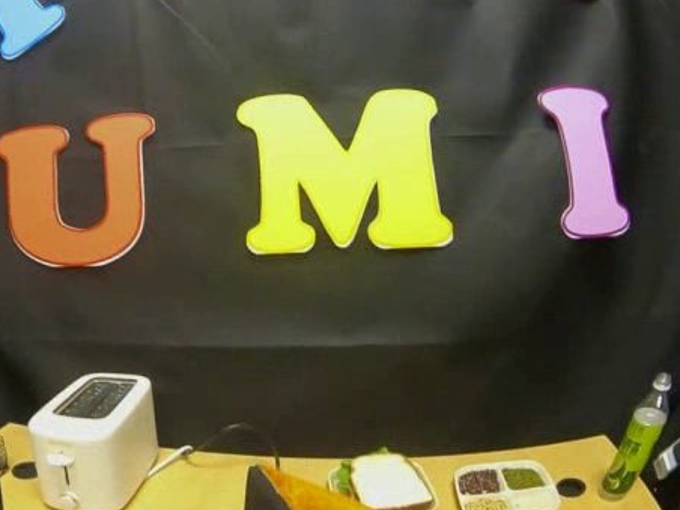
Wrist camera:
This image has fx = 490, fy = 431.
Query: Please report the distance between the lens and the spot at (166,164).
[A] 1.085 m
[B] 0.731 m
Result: B
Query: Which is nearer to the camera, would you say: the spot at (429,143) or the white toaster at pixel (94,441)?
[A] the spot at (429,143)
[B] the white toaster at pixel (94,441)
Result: B
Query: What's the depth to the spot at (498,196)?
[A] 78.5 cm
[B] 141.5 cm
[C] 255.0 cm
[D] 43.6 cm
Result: A
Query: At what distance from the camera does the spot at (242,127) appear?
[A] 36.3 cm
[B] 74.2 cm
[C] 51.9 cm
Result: B
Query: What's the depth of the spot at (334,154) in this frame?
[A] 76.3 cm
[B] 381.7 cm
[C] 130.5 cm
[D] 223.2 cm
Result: A
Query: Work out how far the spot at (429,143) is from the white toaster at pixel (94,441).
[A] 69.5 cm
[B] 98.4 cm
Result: A
